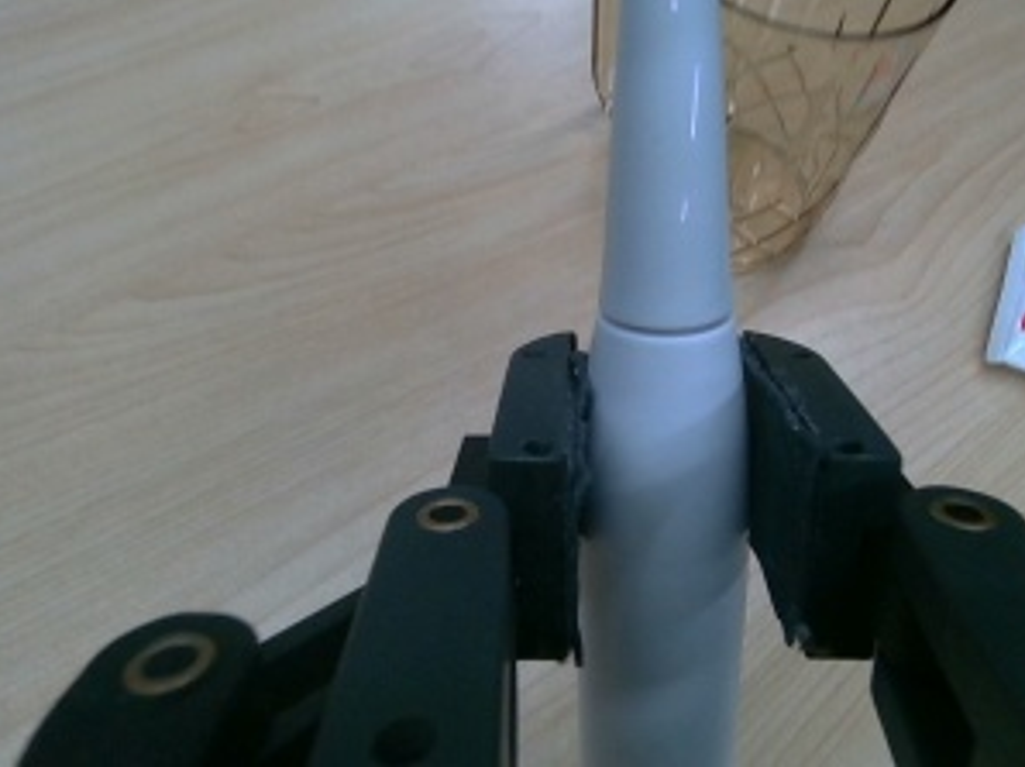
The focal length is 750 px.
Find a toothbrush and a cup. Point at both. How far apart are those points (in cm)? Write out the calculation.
Toothbrush: at (665, 552), depth ≈ 9.3 cm
Cup: at (837, 5), depth ≈ 22.3 cm
Offset in the image plane ≈ 14.5 cm
Depth offset = 22.3 - 9.3 = 13.0 cm
Distance = sqrt(offset in the image plane^2 + depth offset^2) = sqrt(14.5^2 + 13.0^2) = 19.5 cm
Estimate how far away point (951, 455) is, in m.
0.23
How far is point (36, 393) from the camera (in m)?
0.22
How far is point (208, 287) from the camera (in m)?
0.24
